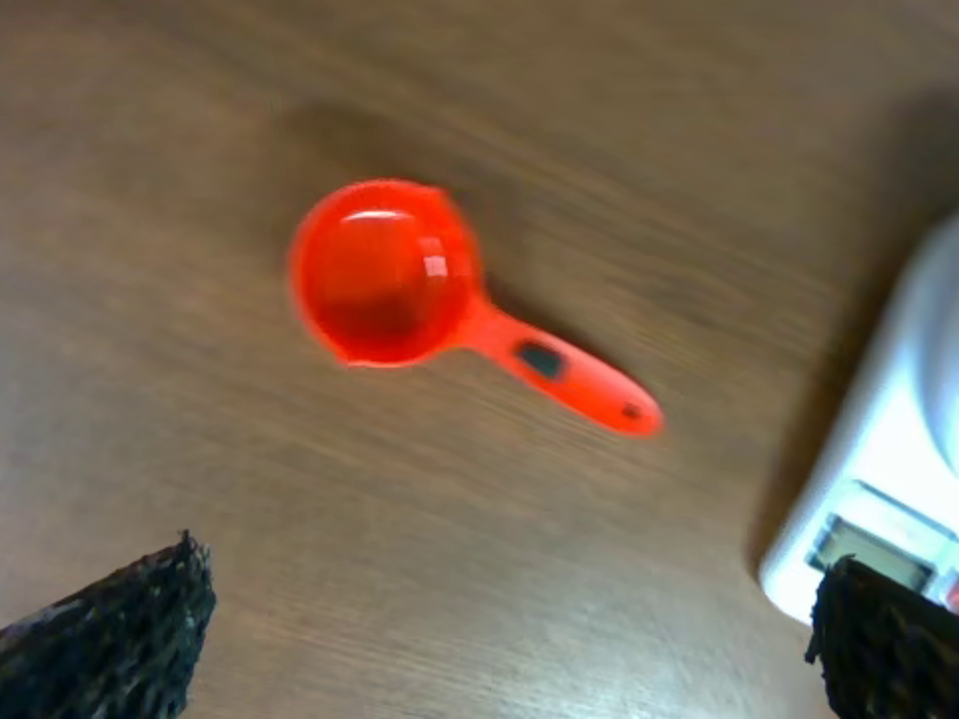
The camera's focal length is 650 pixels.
Q1. If the gripper's lateral error is its position minus the scoop at (396, 306)'s, with leftward positive in the camera view, is that error negative or positive?
A1. negative

Q2. If the right half of the photo were blacked out, could you still see the part of the scale at (912, 502)?
A2. no

Q3. Which side should I shove the scale at (912, 502) from, right or left, so it slides out of the frame across the more distant side edge?
A3. right

